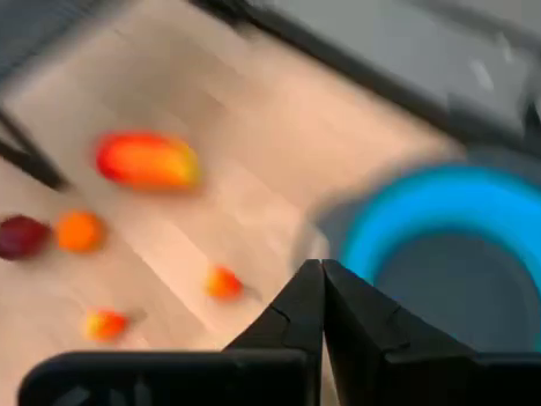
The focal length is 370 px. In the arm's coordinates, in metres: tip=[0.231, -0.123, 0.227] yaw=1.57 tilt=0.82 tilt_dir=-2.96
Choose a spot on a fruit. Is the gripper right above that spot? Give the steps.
Fruit: at (20, 236)
Spot straight below the gripper: (347, 349)
Gap right in the image ≈ -0.315 m
Gap up in the image ≈ 0.106 m
Image right, in the arm's axes = (cos(yaw), sin(yaw)) = (cos(1.57), sin(1.57)) = (0.001, 1.000)
Image up, in the arm's axes = (-sin(yaw), cos(yaw)) = (-1.000, 0.001)
Move = gap right · image right + gap up · image up = -0.315 · (0.001, 1.000) + 0.106 · (-1.000, 0.001) = (-0.106, -0.315) m
Target = tip + move = (0.231, -0.123) + (-0.106, -0.315) = (0.125, -0.438) m
Length of the move = √((-0.106)² + (-0.315)²) = 0.332 m
Lined up (within 0.02 m)? 0.332 ≥ 0.02, so no
